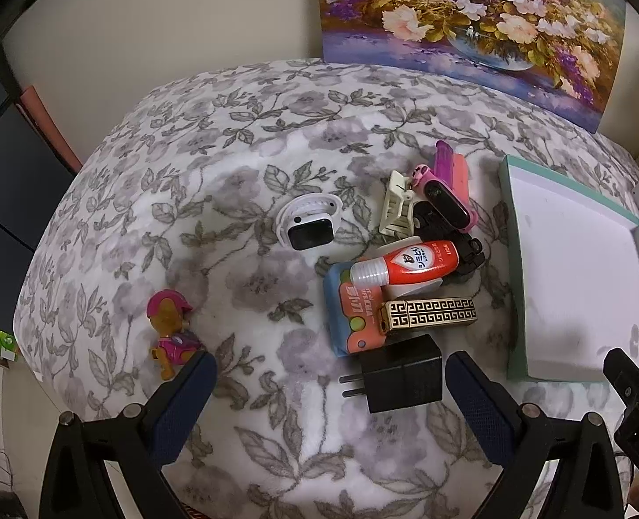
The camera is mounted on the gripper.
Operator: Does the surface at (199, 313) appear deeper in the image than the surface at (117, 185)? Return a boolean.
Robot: False
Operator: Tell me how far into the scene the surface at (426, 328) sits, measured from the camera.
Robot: 17.3 centimetres
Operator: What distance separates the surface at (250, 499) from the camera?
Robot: 14.1 centimetres
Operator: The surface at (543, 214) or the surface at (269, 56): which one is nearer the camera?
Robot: The surface at (543, 214)
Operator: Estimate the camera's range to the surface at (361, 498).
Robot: 13.5 centimetres
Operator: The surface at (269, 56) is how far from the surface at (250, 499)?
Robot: 69.6 centimetres
